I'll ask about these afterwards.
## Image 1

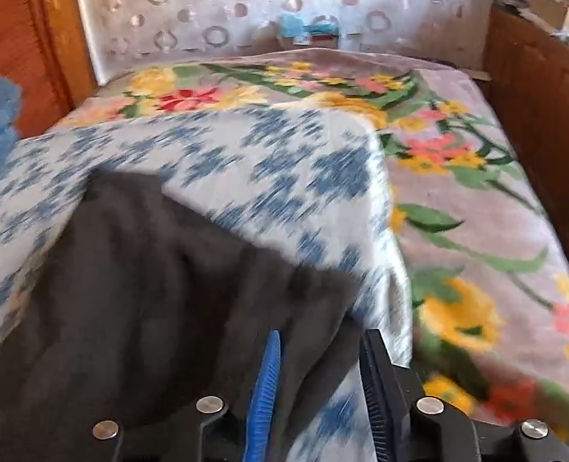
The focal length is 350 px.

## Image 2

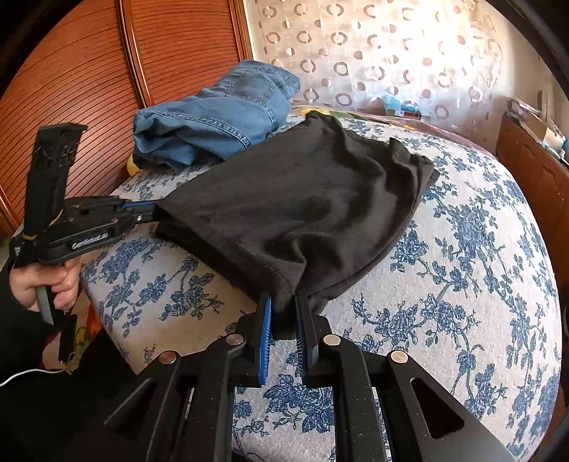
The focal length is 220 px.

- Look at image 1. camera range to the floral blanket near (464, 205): 61.0 cm
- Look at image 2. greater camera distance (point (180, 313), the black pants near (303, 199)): the black pants near (303, 199)
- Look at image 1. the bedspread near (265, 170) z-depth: 26.7 cm
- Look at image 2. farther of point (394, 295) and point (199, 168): point (199, 168)
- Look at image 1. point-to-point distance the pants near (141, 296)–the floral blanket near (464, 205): 61.6 cm
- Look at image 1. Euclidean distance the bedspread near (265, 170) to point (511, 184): 63.3 cm
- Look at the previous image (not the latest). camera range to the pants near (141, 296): 16.7 cm
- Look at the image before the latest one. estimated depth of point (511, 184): 64.4 cm
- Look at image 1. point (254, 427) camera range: 7.0 cm
